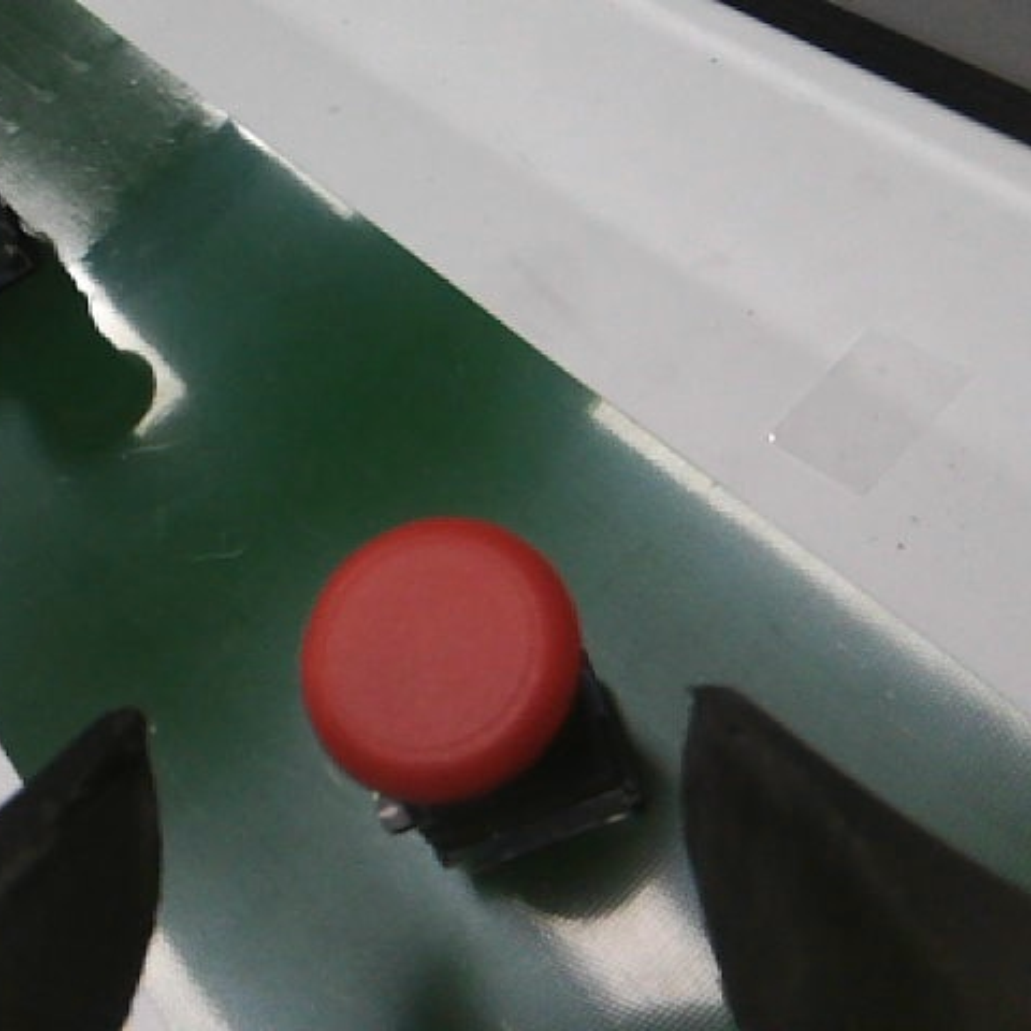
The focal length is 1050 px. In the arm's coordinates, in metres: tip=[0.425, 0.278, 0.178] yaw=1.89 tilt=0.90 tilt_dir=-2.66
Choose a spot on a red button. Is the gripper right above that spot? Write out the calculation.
Red button: at (441, 660)
Where the gripper would land: (536, 908)
Error right in the image ≈ -0.004 m
Error up in the image ≈ 0.023 m
Image right, in the arm's axes = (cos(yaw), sin(yaw)) = (cos(1.89), sin(1.89)) = (-0.314, 0.949)
Image up, in the arm's axes = (-sin(yaw), cos(yaw)) = (-0.949, -0.314)
Move = error right × image right + error up × image up = -0.004 × (-0.314, 0.949) + 0.023 × (-0.949, -0.314) = (-0.021, -0.011) m
New position = tip + move = (0.425, 0.278) + (-0.021, -0.011) = (0.404, 0.267) m
Distance to move = √((-0.021)² + (-0.011)²) = 0.024 m
Lined up (within 0.02 m)? 0.024 ≥ 0.02, so no
